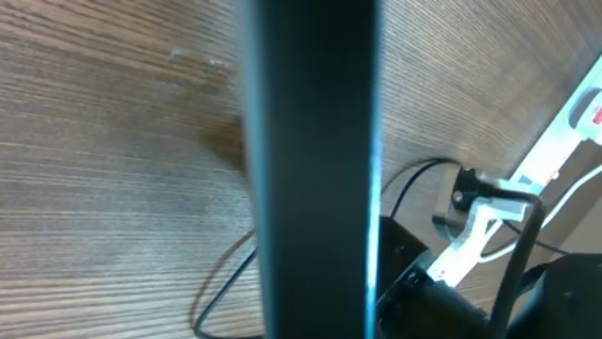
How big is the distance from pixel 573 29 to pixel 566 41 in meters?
0.011

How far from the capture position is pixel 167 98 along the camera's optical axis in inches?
9.04

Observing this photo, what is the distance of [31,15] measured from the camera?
181 mm

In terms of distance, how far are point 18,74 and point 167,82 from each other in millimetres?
59

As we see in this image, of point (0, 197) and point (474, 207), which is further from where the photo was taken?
point (474, 207)

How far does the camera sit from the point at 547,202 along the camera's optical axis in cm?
64.7

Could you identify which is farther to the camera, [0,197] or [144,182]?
[144,182]

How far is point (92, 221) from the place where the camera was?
0.811 feet

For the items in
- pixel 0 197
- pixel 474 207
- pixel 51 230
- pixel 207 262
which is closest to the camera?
pixel 0 197

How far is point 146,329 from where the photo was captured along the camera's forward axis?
1.047 ft

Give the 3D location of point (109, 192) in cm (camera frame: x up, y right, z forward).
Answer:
(-1.2, -9.5, 24.3)

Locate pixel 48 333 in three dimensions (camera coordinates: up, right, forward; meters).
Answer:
(-0.093, -0.141, 0.274)

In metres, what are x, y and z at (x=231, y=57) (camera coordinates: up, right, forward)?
(0.055, -0.033, 0.236)

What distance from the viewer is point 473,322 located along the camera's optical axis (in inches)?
9.50

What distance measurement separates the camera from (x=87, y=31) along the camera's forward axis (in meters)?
0.194

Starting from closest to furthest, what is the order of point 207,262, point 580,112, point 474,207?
point 474,207 → point 207,262 → point 580,112

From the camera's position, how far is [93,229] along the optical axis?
0.250 m

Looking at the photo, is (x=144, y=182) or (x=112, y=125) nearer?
(x=112, y=125)

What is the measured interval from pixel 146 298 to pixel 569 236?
2.621 ft

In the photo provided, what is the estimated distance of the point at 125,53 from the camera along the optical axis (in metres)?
0.207

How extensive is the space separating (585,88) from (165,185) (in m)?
0.441

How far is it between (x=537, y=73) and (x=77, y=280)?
1.301 ft

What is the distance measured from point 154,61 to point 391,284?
0.525ft
